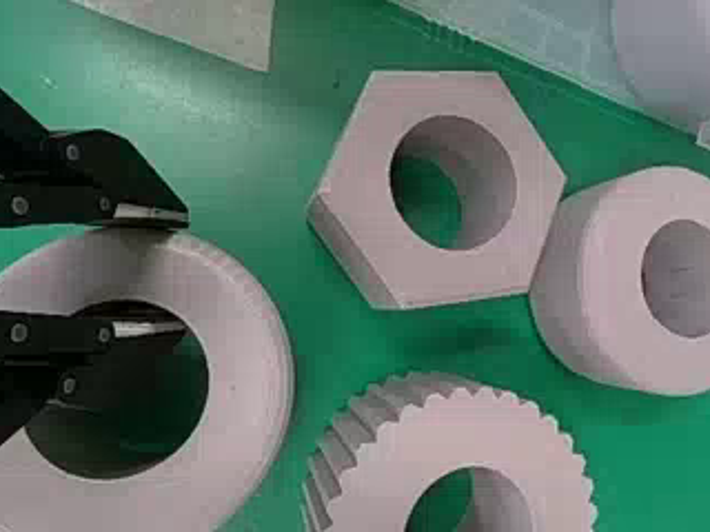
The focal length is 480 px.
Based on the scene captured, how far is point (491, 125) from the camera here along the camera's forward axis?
0.178 metres

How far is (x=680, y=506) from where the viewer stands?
0.239m

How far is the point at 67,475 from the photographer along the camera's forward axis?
0.443ft

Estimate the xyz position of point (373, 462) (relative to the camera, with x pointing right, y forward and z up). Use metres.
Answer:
(0.006, 0.154, -0.064)

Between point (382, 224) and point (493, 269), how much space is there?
1.77 inches

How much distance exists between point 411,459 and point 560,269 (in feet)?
0.331

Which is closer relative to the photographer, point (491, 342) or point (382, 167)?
point (382, 167)

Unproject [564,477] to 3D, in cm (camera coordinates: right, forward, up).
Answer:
(7.8, 17.2, -7.8)

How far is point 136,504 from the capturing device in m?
0.137

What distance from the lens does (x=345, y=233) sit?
16.8cm

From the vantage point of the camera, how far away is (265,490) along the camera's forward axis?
0.653 feet

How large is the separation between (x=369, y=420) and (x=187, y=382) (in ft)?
0.253

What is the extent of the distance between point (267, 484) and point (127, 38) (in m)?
0.193

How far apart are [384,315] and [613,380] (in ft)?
0.335

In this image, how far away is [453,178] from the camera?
0.222m

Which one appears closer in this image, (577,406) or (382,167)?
(382,167)

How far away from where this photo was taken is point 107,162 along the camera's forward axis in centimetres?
12.3

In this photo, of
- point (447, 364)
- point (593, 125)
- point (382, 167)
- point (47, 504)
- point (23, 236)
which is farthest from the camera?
point (593, 125)

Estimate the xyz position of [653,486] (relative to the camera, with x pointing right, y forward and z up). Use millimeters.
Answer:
(155, 237, -114)

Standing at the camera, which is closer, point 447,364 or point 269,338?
point 269,338

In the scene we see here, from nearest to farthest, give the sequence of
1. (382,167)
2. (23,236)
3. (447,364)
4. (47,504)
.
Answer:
1. (47,504)
2. (382,167)
3. (23,236)
4. (447,364)

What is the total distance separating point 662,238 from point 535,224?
8.5 cm

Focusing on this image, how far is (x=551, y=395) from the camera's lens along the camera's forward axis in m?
0.229
